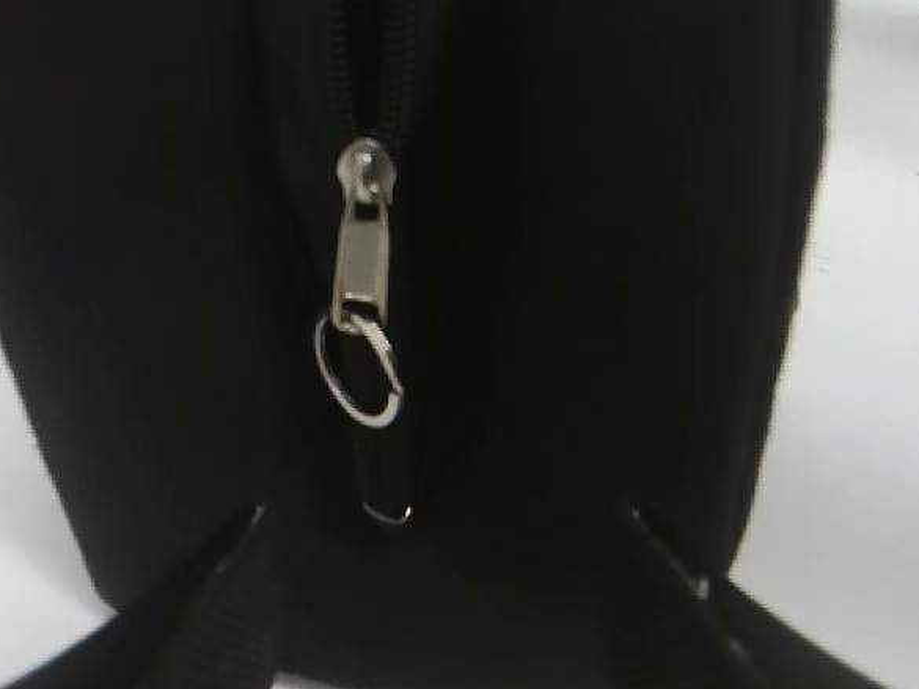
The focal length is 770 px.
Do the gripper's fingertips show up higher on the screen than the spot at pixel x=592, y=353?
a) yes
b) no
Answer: b)
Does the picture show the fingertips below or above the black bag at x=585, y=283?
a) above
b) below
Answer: b)
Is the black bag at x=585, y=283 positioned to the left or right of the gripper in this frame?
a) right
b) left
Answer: a)
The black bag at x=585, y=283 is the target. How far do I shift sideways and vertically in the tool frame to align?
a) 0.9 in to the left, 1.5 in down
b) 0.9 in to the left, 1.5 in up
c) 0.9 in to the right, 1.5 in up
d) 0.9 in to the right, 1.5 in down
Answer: c)
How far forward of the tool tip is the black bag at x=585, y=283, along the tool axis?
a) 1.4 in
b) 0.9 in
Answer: b)
